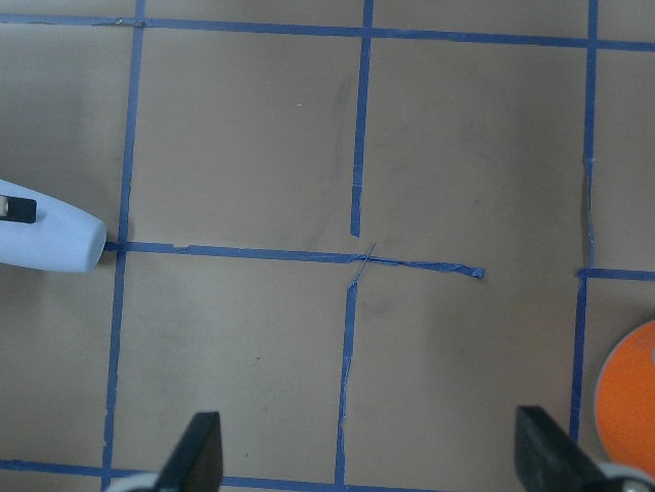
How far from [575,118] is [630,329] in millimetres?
225

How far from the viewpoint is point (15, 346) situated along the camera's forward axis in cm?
50.2

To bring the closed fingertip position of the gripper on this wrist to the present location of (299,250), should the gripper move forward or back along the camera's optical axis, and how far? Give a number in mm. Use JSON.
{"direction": "forward", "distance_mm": 337}

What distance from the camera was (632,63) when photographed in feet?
1.61

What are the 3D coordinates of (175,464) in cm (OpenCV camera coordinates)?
(-3.7, 5.2, 11.5)

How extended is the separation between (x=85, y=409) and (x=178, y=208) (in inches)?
9.18

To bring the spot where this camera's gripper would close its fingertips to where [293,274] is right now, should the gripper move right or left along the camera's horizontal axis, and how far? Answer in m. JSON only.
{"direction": "left", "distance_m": 0.049}

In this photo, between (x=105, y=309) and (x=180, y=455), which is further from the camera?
(x=105, y=309)

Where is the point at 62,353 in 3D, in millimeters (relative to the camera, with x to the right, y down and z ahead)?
(-281, 111, 501)

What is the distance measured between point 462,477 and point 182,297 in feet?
1.13

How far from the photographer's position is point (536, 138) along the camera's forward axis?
0.49 metres

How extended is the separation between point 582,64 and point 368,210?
0.885ft

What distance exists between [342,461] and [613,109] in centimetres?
46.1

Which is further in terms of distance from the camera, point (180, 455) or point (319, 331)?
point (319, 331)

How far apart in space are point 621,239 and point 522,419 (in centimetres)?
43.1

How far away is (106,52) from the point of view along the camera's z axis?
0.51 metres

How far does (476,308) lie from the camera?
19.34 inches

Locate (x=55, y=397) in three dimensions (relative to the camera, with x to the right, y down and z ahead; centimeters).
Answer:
(-28.8, 15.8, 50.0)

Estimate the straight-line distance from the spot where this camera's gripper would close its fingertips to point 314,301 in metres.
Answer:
0.34

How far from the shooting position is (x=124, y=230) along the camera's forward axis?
0.50 m

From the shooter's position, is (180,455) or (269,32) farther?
(269,32)

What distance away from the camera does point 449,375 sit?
491mm

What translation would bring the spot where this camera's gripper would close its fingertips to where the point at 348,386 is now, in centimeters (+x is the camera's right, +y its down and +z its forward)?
(0.8, 8.7, 33.3)

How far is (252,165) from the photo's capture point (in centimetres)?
49.9

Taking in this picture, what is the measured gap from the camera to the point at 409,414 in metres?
0.49
